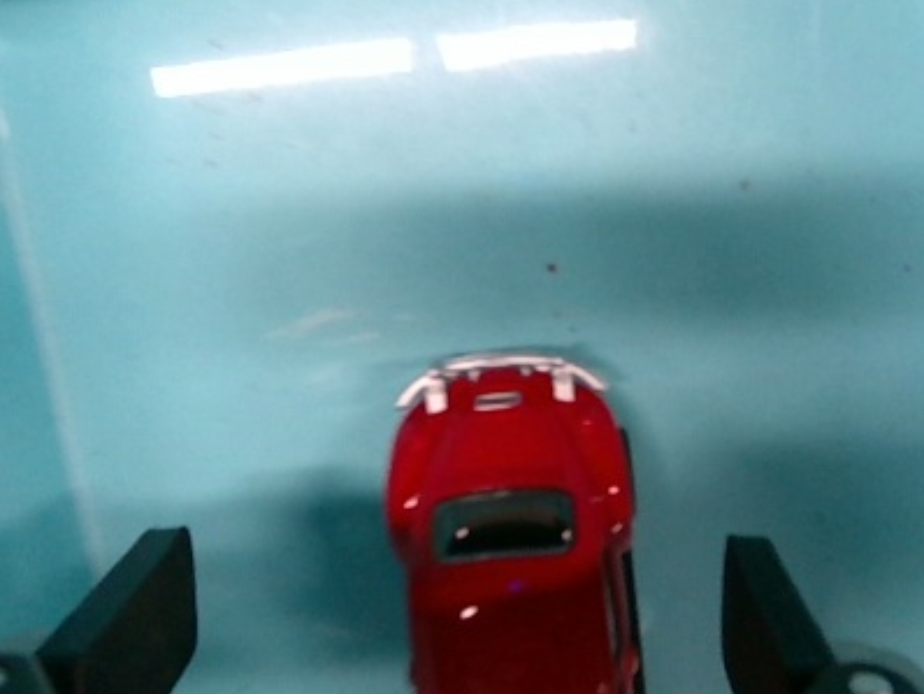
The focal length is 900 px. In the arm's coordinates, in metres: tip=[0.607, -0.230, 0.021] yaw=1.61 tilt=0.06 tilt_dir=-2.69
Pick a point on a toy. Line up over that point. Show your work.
Toy: pixel (516, 562)
Where the gripper would land: (466, 558)
Error right in the picture ~ 0.009 m
Error up in the picture ~ 0.007 m
Picture right, in the arm's axes = (cos(yaw), sin(yaw)) = (cos(1.61), sin(1.61)) = (-0.039, 0.999)
Picture up, in the arm's axes = (-sin(yaw), cos(yaw)) = (-0.999, -0.039)
Move = error right * picture right + error up * picture up = 0.009 * (-0.039, 0.999) + 0.007 * (-0.999, -0.039) = (-0.007, 0.009) m
New position = tip + move = (0.607, -0.230) + (-0.007, 0.009) = (0.600, -0.221) m
Length of the move = sqrt((-0.007)**2 + 0.009**2) = 0.011 m
Already lined up (within 0.02 m)? 0.011 < 0.02, so yes
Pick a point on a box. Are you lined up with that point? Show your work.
Box: pixel (244, 254)
Where the gripper would land: (466, 558)
Error right in the picture ~ -0.045 m
Error up in the picture ~ 0.055 m
Picture right, in the arm's axes = (cos(yaw), sin(yaw)) = (cos(1.61), sin(1.61)) = (-0.039, 0.999)
Picture up, in the arm's axes = (-sin(yaw), cos(yaw)) = (-0.999, -0.039)
Move = error right * picture right + error up * picture up = -0.045 * (-0.039, 0.999) + 0.055 * (-0.999, -0.039) = (-0.053, -0.047) m
New position = tip + move = (0.607, -0.230) + (-0.053, -0.047) = (0.554, -0.277) m
Length of the move = sqrt((-0.053)**2 + (-0.047)**2) = 0.071 m
Lined up (within 0.02 m)? 0.071 >= 0.02, so no
